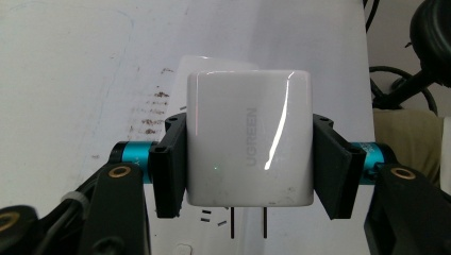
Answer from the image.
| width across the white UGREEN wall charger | 4.8 centimeters |
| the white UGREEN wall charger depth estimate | 8.9 centimeters |
